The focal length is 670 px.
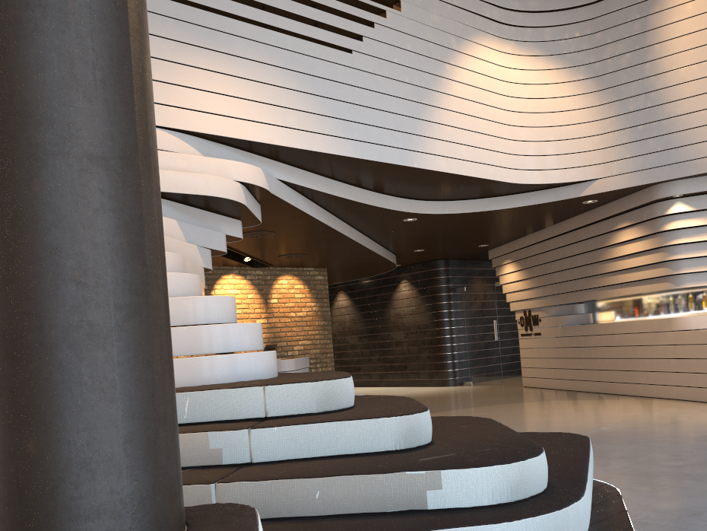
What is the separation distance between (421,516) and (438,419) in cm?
167

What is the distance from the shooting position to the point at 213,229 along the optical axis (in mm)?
6010

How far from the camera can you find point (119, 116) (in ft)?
4.49

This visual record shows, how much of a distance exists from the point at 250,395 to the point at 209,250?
266 cm

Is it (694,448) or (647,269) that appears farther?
(647,269)

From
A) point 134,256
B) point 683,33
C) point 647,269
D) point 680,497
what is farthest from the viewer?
point 647,269

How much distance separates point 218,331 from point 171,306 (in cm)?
33

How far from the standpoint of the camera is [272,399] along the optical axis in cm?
331

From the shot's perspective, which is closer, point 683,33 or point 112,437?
point 112,437

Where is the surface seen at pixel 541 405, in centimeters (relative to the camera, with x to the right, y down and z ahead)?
(263, 195, 921)

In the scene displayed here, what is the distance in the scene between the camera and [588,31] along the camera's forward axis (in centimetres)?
869

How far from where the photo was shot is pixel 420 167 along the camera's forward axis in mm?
7288

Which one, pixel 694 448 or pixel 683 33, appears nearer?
pixel 694 448

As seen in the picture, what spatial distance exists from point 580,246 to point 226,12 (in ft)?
21.3

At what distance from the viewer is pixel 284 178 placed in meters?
6.63

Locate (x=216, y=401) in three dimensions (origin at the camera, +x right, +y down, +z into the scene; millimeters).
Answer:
(-688, 678, 3307)

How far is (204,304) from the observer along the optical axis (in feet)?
13.1

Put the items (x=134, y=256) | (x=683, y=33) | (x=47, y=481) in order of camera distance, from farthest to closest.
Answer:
1. (x=683, y=33)
2. (x=134, y=256)
3. (x=47, y=481)

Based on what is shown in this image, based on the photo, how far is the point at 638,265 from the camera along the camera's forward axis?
9.06m

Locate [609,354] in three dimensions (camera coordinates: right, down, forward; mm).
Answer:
(3858, 1346, 10019)

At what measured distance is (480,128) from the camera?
8070mm

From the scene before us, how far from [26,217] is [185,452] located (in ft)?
6.69

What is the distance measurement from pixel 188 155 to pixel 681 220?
603cm
